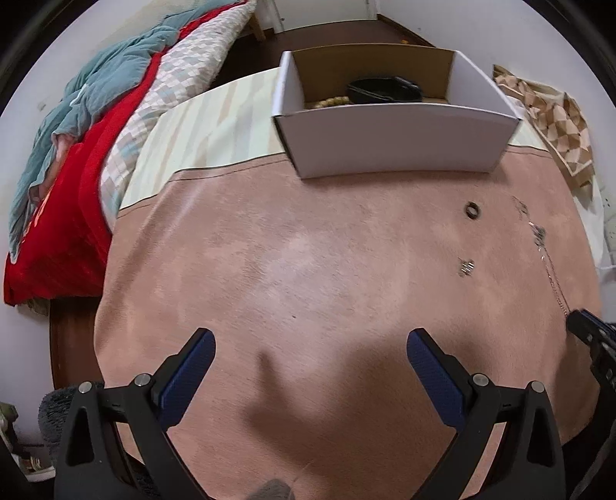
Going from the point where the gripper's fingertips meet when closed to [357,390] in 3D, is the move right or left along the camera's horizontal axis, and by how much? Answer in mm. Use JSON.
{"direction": "right", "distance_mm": 31}

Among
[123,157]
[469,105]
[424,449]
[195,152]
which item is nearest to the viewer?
[424,449]

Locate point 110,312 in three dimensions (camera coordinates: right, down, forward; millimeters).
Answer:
(-221, 56, 187)

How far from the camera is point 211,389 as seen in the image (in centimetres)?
15.0

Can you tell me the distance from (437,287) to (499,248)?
68 mm

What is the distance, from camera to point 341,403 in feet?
0.438

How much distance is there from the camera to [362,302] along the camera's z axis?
15.1 cm

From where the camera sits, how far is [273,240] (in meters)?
0.178

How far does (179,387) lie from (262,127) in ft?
0.806

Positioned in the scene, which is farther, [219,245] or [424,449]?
[219,245]

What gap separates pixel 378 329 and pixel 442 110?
149 mm

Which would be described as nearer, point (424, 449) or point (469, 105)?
point (424, 449)

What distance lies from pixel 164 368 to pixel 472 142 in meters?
0.229

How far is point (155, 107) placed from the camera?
11.65 inches

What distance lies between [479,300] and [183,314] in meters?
0.229

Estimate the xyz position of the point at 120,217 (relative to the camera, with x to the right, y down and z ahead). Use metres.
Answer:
(-0.251, -0.059, 0.234)

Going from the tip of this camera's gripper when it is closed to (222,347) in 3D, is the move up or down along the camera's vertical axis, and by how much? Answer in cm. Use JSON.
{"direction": "down", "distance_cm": 2.9}

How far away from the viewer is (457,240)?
0.493 ft

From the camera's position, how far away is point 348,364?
141 mm

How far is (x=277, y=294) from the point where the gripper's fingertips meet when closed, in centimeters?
4.2

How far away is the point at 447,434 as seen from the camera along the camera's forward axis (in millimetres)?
110

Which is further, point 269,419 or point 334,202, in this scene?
point 334,202

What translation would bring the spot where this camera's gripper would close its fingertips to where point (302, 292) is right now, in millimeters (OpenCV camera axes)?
(-5, -13, 31)

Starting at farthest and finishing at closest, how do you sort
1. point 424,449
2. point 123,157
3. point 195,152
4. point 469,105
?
point 123,157
point 195,152
point 469,105
point 424,449

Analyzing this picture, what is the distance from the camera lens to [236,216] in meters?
0.192

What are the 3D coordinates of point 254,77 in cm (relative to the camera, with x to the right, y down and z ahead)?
(-8.6, -28.1, 27.3)

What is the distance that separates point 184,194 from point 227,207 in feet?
0.187
